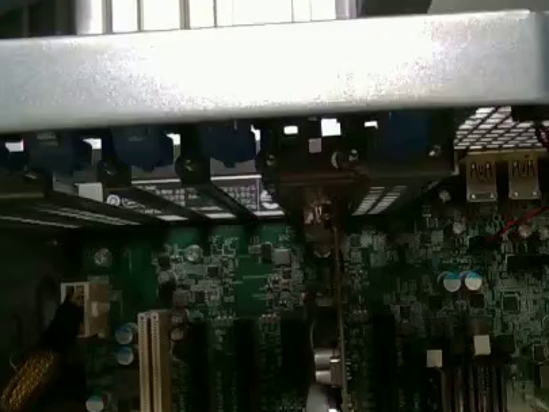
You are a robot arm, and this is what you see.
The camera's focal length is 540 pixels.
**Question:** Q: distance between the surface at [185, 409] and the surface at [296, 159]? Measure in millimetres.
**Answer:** 152 mm.

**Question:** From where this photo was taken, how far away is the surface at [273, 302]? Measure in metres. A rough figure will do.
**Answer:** 0.24 m.

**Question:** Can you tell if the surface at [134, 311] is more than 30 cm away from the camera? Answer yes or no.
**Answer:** No.

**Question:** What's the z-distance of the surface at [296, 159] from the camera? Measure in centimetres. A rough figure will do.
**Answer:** 13 cm.

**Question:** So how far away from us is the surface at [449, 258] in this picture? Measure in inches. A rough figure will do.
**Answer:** 9 in.

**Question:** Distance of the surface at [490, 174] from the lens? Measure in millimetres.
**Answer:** 221 mm.

